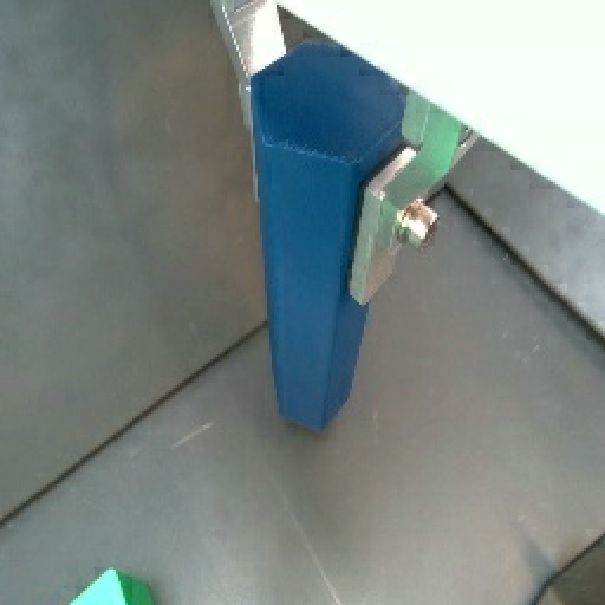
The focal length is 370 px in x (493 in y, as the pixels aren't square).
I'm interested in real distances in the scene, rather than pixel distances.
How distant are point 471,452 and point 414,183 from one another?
0.19 meters

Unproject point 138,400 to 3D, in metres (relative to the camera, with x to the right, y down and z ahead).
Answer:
(-0.104, 0.047, 0.243)

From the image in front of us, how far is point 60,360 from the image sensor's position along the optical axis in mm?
220

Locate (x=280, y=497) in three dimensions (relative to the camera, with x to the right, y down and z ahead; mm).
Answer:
(-10, 91, 233)

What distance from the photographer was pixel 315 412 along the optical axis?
205 millimetres

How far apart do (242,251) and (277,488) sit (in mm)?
123

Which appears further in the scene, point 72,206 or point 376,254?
point 72,206

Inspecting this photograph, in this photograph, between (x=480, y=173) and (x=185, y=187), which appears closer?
(x=185, y=187)

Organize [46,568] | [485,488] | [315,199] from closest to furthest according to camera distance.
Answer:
[315,199]
[46,568]
[485,488]

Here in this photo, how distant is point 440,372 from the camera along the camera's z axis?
275 millimetres

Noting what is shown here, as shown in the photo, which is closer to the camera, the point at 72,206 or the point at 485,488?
the point at 72,206

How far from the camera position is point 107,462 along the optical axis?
9.40 inches

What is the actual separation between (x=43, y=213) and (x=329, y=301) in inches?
6.70

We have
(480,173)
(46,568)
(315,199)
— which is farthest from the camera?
(480,173)

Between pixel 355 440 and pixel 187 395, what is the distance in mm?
119

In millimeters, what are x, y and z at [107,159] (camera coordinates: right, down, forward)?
(-112, -65, 220)

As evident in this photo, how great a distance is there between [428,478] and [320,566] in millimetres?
82

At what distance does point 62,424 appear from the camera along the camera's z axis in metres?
0.22

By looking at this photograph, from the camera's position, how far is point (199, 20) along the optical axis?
0.23 m

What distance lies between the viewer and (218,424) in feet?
0.83

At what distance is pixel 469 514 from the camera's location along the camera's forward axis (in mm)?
232

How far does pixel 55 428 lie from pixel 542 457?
316 millimetres

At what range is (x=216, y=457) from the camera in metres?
0.24
